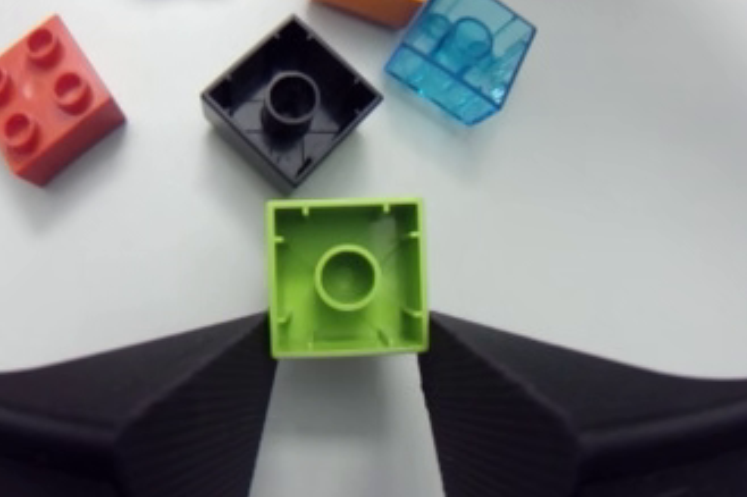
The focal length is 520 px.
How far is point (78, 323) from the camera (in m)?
0.120
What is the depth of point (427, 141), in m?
0.150
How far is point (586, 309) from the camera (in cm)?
15.2
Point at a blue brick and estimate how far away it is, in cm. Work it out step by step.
Location: (462, 53)
Endpoints: (415, 18), (511, 82)
Size in the image = √((511 - 415)² + (82 - 18)²) = 115 px
Real size ≈ 3.2 cm
Distance = focal length × real size / size in the image = 520 × 3.2 / 115 = 14.5 cm
